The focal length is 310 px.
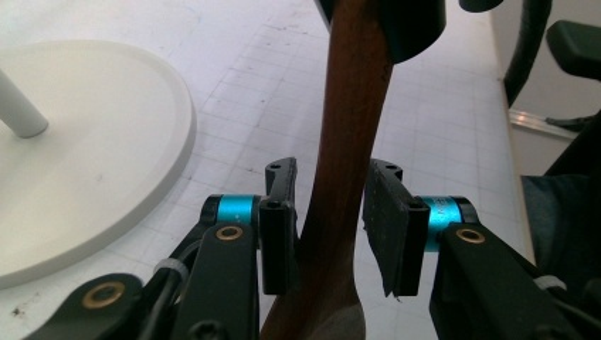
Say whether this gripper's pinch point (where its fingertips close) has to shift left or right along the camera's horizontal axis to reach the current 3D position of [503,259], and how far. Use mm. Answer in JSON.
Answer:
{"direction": "right", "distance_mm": 28}

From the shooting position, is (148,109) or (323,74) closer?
(148,109)

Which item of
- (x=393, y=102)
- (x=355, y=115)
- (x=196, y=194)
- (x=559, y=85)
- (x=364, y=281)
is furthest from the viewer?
(x=559, y=85)

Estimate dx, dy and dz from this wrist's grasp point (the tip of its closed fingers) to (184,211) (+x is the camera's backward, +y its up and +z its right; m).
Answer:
(-0.077, -0.019, -0.081)

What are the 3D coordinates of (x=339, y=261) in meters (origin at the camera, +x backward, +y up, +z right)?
(-0.086, -0.025, 0.011)

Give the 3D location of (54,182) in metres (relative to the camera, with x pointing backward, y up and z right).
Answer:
(-0.184, -0.007, -0.148)

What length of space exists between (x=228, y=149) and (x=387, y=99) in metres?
0.141

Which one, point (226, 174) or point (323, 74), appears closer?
point (226, 174)

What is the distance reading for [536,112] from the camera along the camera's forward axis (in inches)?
48.46

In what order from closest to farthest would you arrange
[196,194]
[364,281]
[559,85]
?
[364,281], [196,194], [559,85]

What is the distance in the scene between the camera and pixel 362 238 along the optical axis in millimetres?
188

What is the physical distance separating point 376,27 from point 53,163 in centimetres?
21.1

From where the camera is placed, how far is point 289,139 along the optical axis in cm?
23.0

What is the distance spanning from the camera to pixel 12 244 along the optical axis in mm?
161

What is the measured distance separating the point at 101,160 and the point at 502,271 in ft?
0.711

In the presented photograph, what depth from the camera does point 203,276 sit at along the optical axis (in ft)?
0.173

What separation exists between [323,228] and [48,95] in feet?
0.810

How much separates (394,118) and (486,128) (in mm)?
77

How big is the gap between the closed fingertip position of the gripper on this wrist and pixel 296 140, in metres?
0.120

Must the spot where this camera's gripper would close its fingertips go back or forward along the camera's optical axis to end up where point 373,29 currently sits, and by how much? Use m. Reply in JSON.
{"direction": "back", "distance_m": 0.036}

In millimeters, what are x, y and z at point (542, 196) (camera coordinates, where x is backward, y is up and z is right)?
(-306, -26, 242)

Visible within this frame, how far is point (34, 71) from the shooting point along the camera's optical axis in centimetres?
23.8

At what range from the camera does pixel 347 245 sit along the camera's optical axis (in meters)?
0.086

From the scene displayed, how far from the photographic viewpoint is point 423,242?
71mm

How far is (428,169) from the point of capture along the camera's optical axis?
223 millimetres

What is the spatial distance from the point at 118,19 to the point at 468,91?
1.146 ft
